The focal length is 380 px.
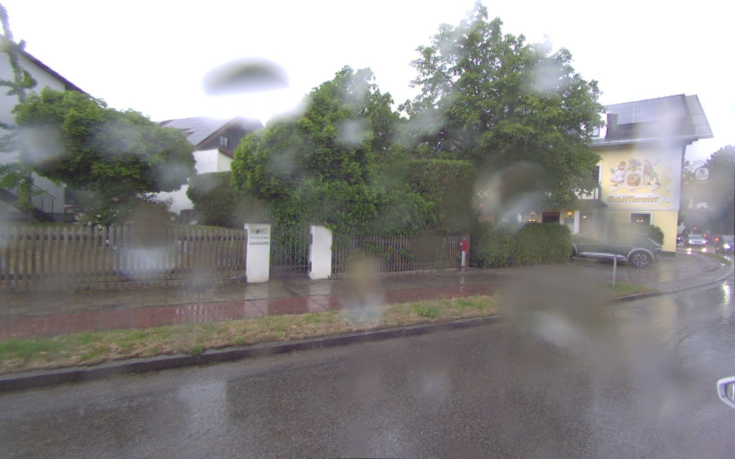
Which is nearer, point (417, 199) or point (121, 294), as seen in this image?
point (121, 294)

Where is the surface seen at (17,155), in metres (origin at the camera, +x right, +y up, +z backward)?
(-9.56, 2.00, -10.22)

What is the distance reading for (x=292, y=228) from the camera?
931 centimetres

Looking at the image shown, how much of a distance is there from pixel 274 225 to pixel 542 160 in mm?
8633

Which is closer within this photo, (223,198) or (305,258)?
(305,258)

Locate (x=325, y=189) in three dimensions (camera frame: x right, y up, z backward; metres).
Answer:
(-1.08, 0.98, -9.10)

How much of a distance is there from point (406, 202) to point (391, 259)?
5.25 ft

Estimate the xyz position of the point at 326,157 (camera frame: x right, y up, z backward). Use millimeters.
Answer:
(-1049, 1721, -8982)

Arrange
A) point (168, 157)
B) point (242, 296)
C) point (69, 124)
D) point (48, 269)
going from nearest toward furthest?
point (48, 269) < point (242, 296) < point (69, 124) < point (168, 157)

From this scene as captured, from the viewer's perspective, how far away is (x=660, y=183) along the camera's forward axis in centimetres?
2272

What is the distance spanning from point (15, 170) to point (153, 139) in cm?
1225

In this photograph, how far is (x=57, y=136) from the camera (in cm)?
916

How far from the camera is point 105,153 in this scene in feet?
31.6

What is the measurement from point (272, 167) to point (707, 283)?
47.8 ft

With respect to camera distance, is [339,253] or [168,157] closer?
[339,253]

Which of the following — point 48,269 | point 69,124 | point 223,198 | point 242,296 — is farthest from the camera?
point 223,198

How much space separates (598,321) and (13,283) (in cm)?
2792

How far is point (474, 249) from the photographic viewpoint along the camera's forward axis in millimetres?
13128

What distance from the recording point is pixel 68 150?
30.7ft

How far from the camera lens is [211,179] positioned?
21.3 metres

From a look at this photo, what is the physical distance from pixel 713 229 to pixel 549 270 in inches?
3551

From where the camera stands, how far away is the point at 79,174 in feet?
33.5

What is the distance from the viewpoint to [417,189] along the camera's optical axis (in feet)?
38.3
